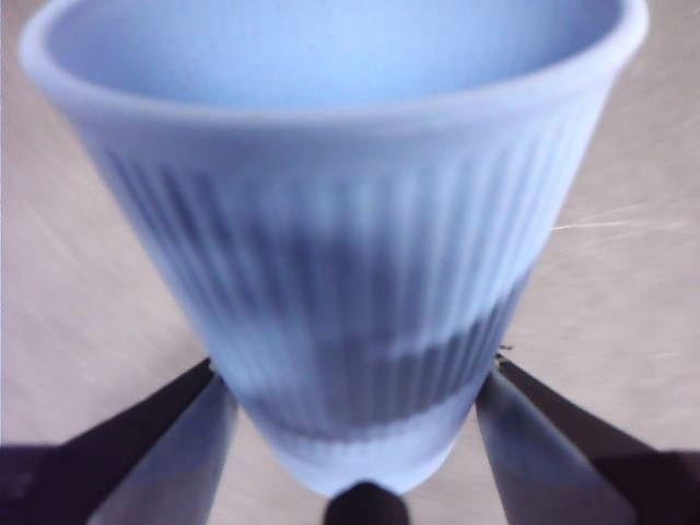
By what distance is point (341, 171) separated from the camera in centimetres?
5.5

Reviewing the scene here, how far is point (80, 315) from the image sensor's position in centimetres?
19.5

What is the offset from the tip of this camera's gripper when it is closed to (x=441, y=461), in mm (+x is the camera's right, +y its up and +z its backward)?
(21, -26, 6)

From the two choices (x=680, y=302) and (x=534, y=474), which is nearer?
(x=534, y=474)

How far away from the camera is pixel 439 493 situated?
0.950ft

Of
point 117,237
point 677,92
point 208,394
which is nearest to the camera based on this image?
point 208,394

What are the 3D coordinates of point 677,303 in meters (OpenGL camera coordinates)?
(0.266, -0.035, -0.413)

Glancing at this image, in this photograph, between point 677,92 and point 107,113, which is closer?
point 107,113

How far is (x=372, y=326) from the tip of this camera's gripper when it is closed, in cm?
6.3

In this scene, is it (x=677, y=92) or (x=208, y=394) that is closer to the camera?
(x=208, y=394)

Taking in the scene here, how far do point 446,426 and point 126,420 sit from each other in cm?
6.5

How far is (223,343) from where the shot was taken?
8.5 cm

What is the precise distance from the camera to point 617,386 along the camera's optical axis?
37.4 centimetres

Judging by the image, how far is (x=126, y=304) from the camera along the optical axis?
0.20 meters

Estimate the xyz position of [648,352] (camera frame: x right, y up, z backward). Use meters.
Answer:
(0.229, -0.073, -0.393)

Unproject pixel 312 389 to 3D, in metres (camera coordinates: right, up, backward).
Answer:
(-0.008, -0.022, -0.085)

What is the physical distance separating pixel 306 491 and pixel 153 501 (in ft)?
0.59

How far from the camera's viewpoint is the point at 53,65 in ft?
0.20

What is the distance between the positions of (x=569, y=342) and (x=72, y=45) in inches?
13.49

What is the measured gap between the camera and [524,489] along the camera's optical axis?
10.0cm

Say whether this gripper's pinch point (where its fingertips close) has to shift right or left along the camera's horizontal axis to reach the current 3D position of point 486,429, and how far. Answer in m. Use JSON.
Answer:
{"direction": "right", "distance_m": 0.030}

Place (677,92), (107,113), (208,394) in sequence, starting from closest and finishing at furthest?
(107,113) < (208,394) < (677,92)

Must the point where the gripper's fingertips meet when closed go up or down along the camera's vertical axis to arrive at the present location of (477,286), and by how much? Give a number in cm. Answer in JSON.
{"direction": "up", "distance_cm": 2.2}

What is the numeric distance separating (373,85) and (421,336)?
2.54 inches

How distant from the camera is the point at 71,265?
193 millimetres

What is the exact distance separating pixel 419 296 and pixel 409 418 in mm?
36
